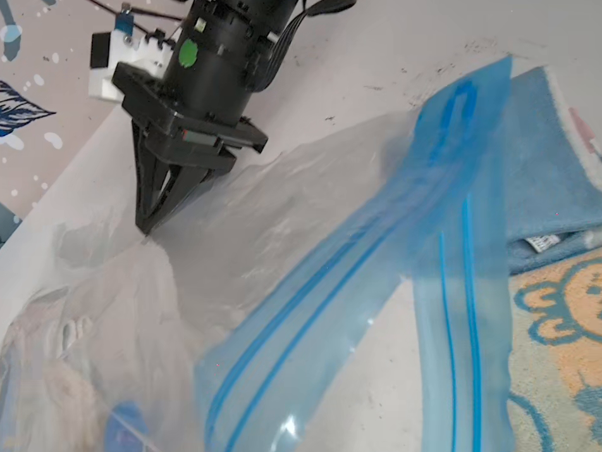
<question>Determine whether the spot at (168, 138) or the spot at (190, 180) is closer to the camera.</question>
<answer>spot at (168, 138)</answer>
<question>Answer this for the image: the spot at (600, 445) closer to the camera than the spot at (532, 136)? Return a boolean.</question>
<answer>True</answer>
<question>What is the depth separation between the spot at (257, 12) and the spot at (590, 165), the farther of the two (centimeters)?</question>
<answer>9.4</answer>
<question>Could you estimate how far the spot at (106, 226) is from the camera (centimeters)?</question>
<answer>47.6</answer>
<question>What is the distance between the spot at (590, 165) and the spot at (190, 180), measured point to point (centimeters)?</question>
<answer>28.0</answer>
